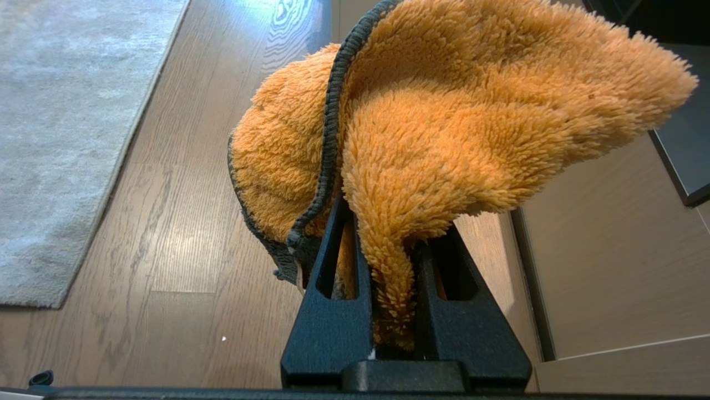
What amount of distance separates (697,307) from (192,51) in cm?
120.3

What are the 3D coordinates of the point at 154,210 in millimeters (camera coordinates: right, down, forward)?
(-441, 26, 779)

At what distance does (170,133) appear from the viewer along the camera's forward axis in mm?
884

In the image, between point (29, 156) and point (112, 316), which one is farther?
point (29, 156)

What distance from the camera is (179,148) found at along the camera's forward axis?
86.4 cm

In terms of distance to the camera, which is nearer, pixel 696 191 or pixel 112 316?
pixel 696 191

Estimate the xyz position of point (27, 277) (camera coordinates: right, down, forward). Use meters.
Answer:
(-0.633, 0.152, 0.679)

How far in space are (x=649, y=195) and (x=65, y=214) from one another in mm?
1044

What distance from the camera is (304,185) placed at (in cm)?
12.9

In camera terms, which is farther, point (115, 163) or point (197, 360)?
point (115, 163)

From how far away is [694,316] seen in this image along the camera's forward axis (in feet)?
1.26

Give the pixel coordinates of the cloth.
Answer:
(444,122)

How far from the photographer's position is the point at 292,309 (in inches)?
27.41

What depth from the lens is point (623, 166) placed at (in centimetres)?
49.8

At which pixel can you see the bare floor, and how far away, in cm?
[183,222], 77.0 cm

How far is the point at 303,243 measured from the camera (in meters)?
0.13

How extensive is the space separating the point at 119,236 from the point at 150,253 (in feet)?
0.27

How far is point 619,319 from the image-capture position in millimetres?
490

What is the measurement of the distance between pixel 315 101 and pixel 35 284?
2.756ft
